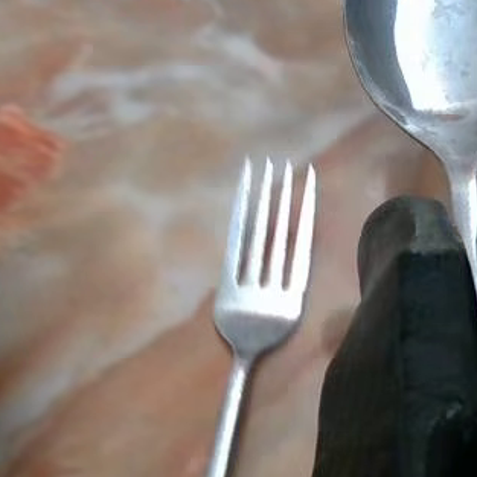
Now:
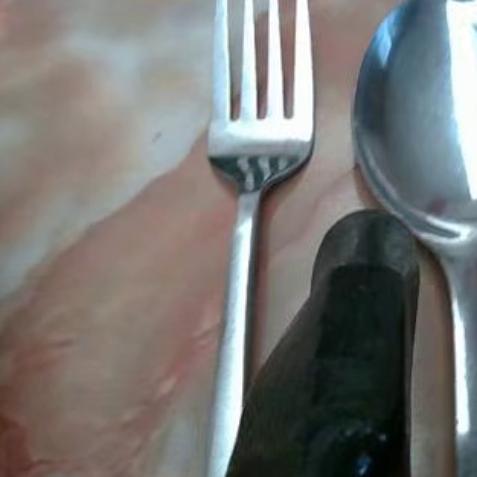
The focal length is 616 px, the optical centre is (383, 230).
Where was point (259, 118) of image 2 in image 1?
[261, 285]
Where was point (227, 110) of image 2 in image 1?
[235, 275]
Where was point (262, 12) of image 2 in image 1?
[278, 187]
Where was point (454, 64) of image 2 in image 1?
hidden
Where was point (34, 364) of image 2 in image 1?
out of view
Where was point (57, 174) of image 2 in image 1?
[87, 313]
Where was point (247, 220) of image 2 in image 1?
[238, 381]
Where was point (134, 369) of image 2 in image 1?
out of view
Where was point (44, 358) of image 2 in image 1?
out of view
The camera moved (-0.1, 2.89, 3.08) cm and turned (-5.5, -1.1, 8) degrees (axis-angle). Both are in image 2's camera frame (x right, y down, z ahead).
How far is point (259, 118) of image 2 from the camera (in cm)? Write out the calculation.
Match in image 1: (261, 285)
Lens distortion: small
Without the rotation = (261, 285) rotated by (5.5, 1.1, -8) degrees = (278, 241)
Shift in y = 241 - 118 = 123 px
Pixels from centre = 241 - 230 = 11 px
Depth = (focal length · move down - pixels from centre · move ahead) / shift = (616 · 2.89 - 11 · 3.08) / 123 = (1780.24 - 33.88) / 123 = 1746.36 / 123 = 14.2 cm
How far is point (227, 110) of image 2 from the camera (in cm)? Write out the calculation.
Match in image 1: (235, 275)
Lens distortion: small
Without the rotation = (235, 275) rotated by (5.5, 1.1, -8) degrees = (252, 235)
Shift in y = 235 - 110 = 125 px
Pixels from centre = 235 - 230 = 5 px
Depth = (focal length · move down - pixels from centre · move ahead) / shift = (616 · 2.89 - 5 · 3.08) / 125 = (1780.24 - 15.4) / 125 = 1764.84 / 125 = 14.1 cm
